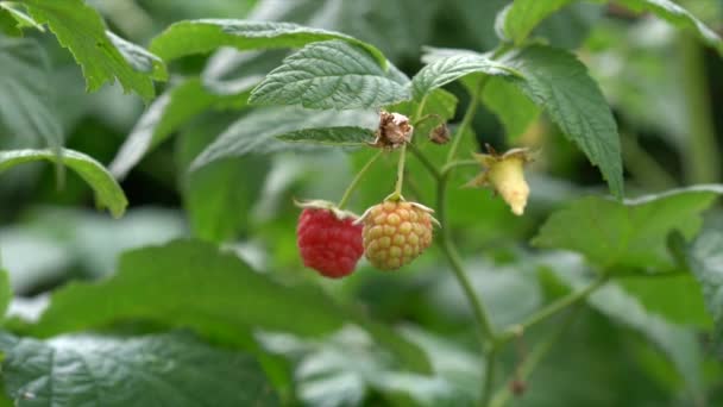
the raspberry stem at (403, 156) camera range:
36.5 cm
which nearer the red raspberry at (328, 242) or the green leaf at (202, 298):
the red raspberry
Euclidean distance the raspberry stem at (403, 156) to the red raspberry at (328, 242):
3.2 cm
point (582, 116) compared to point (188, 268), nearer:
point (582, 116)
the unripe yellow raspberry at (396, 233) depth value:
35.7 cm
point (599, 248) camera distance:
44.9 cm
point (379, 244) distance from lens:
35.7 cm
